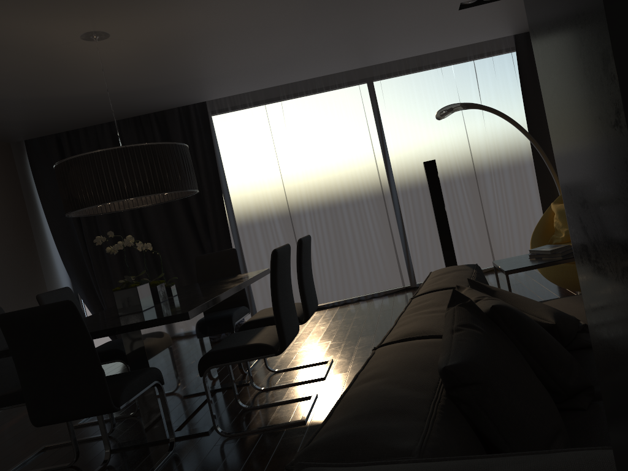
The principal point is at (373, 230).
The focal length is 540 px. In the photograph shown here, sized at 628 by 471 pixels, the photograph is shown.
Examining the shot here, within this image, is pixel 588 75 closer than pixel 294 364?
Yes

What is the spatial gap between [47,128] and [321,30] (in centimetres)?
311

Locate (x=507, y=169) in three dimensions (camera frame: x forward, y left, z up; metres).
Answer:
(6.24, -1.55, 0.70)

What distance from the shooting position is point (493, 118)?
627 centimetres

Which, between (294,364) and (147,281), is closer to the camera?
(147,281)

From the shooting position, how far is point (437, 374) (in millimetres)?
1317

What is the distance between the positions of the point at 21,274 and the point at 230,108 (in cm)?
273

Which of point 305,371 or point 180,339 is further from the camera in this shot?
point 305,371

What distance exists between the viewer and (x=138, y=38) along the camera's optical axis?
11.8ft

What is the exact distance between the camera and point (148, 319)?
2753 mm

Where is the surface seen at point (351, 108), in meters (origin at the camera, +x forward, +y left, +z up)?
(6.13, 0.24, 1.38)

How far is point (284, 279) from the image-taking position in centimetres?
306

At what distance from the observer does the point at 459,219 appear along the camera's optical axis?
20.5ft

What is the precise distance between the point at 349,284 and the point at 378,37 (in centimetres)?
278

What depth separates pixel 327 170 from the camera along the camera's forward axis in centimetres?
618

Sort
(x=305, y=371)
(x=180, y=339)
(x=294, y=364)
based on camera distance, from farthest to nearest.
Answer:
(x=294, y=364) → (x=305, y=371) → (x=180, y=339)

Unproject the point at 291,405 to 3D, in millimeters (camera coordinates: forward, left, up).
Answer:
(3272, 501, -1065)

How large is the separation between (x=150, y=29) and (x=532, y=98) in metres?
3.99

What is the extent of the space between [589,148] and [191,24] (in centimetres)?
382

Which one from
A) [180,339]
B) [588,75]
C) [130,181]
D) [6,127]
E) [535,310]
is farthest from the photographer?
[6,127]

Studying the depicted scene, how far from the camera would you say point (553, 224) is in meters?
4.80

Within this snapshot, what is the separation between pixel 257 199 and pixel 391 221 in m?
1.56

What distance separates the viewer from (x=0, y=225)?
523 centimetres
